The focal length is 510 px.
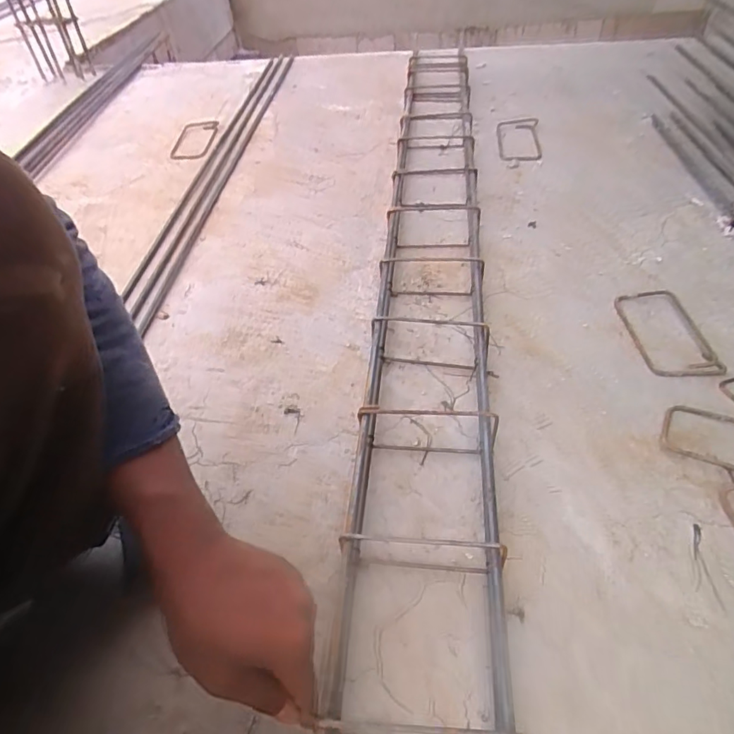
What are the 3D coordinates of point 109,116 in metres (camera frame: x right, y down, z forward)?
(-0.688, -0.669, 1.372)

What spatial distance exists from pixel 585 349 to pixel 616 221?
12.94 inches

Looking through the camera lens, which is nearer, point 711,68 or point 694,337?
point 694,337

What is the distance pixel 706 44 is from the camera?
1.148 metres

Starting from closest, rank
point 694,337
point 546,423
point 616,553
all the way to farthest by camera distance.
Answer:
point 616,553 → point 546,423 → point 694,337

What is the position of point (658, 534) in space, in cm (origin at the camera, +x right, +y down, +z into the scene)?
(28.4, 16.3, 50.0)

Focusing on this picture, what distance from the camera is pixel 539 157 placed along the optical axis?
3.453 feet

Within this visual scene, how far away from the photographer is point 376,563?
1.627 feet

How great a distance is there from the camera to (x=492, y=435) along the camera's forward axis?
53.1 centimetres

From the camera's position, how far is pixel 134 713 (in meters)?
0.426

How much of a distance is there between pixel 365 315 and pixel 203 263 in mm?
323

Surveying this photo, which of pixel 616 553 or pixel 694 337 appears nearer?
pixel 616 553

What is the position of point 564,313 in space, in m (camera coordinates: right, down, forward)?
(0.279, -0.075, 0.726)

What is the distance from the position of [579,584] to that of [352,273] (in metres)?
0.543

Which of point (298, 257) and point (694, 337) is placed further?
point (298, 257)

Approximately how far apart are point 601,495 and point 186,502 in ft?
1.356

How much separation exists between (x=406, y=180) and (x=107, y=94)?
1028 mm

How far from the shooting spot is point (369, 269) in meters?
0.826

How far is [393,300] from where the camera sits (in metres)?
0.765

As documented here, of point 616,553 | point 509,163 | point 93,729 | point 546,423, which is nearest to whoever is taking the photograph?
point 93,729

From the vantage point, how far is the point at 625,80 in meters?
1.253

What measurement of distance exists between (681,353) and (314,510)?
1.656 feet

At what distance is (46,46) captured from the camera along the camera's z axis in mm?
1511
